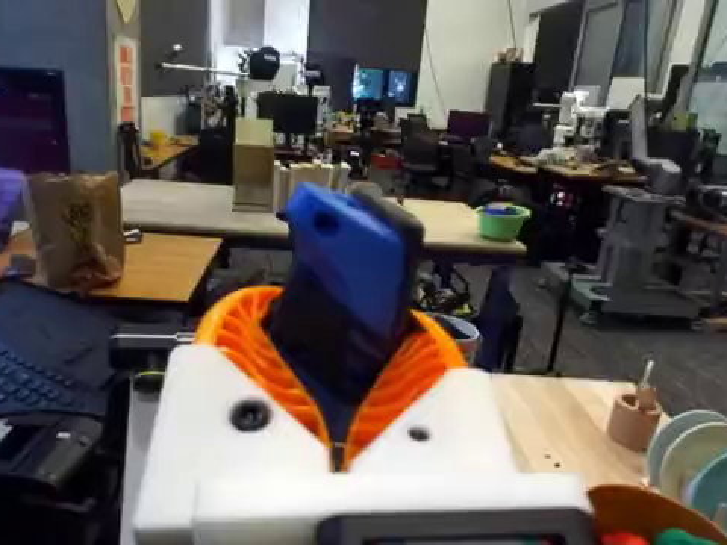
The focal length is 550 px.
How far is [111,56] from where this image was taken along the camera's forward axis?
290.4cm

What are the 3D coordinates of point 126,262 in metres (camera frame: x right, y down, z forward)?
(-0.706, -0.029, 1.609)

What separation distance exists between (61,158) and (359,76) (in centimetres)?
558.0

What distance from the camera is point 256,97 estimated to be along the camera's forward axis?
584.3cm

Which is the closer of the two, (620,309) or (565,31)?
(620,309)

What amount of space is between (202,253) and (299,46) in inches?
229.05

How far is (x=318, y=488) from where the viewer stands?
0.107 meters

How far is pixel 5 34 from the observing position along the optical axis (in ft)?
8.934

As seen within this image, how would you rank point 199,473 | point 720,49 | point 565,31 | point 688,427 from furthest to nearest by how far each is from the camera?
1. point 565,31
2. point 720,49
3. point 688,427
4. point 199,473

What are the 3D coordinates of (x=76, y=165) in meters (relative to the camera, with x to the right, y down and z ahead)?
(-1.583, -0.590, 2.952)

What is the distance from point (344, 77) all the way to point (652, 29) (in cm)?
339.2

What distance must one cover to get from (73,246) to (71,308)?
262mm

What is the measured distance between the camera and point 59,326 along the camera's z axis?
1045 mm

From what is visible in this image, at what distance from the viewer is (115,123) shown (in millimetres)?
3037

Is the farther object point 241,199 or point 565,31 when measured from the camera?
point 565,31

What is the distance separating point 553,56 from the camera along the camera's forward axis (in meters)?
6.903

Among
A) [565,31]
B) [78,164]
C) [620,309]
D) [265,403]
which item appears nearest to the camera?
[265,403]

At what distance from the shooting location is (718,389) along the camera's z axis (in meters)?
3.107

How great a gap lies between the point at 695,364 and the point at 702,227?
0.976 meters

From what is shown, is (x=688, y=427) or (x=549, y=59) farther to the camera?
(x=549, y=59)

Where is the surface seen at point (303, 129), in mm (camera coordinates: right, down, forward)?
(-626, -1487, 5695)

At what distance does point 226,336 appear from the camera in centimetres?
16.5

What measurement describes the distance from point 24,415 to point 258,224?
1.954m
